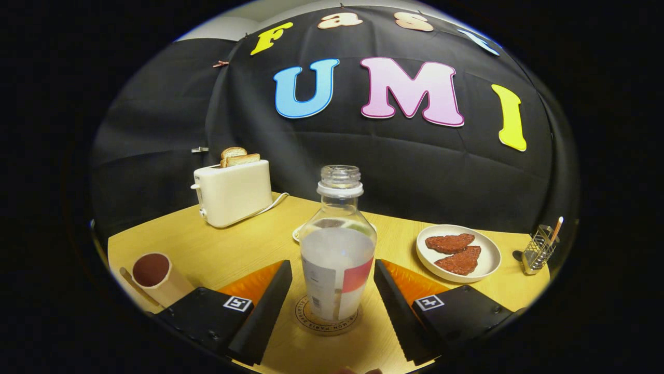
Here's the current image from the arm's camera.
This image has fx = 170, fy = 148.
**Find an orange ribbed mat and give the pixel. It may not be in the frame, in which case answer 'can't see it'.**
can't see it

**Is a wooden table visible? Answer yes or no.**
yes

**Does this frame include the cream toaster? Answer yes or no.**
yes

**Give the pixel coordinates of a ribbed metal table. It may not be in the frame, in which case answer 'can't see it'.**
can't see it

